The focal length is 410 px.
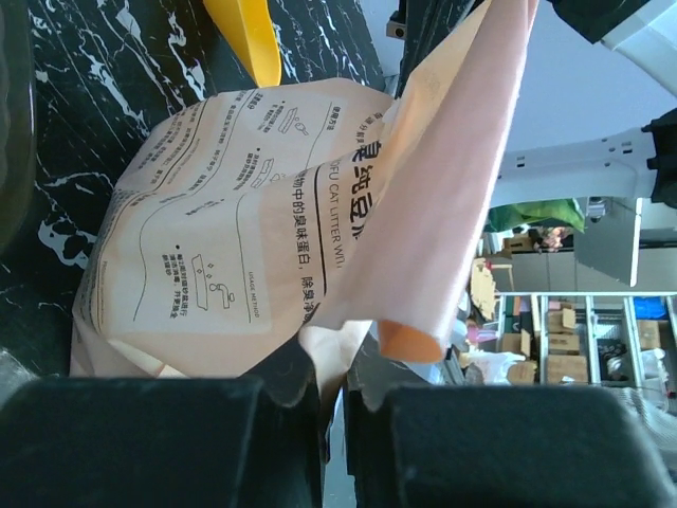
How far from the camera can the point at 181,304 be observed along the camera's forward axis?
7.66 inches

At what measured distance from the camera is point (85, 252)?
0.25m

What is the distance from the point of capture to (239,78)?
379mm

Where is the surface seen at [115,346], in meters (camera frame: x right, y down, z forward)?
(-0.111, 0.044, 0.202)

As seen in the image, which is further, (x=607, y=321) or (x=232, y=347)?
(x=607, y=321)

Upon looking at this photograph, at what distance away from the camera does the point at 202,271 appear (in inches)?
7.67

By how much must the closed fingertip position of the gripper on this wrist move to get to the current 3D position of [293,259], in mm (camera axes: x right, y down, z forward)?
(-19, -18, 37)

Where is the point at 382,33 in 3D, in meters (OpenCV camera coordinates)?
(0.074, -0.395, 0.720)

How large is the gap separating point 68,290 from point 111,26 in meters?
0.17

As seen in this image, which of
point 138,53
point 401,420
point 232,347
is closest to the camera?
point 401,420

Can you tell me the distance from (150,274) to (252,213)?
5.9 cm

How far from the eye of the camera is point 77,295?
234 millimetres

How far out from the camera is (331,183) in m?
0.18

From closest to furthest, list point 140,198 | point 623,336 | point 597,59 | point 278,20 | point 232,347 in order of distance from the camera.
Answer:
point 232,347 < point 140,198 < point 278,20 < point 597,59 < point 623,336

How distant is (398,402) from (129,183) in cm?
24.9

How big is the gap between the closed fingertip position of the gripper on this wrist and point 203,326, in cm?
7.5

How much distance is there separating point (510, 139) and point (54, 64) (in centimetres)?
70.3

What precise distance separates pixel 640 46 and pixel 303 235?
31.4 centimetres

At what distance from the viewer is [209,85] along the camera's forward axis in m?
0.35

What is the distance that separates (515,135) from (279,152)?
2.100 feet

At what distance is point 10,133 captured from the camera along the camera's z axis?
0.15 m

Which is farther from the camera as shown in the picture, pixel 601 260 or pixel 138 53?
pixel 601 260

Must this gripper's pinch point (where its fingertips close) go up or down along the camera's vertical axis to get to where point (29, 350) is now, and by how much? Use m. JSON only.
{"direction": "down", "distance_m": 0.031}

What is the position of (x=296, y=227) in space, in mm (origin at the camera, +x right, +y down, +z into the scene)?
(-20, -14, 186)

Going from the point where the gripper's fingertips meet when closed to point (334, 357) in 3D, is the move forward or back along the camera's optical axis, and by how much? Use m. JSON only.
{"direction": "back", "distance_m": 0.053}

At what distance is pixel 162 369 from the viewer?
204mm
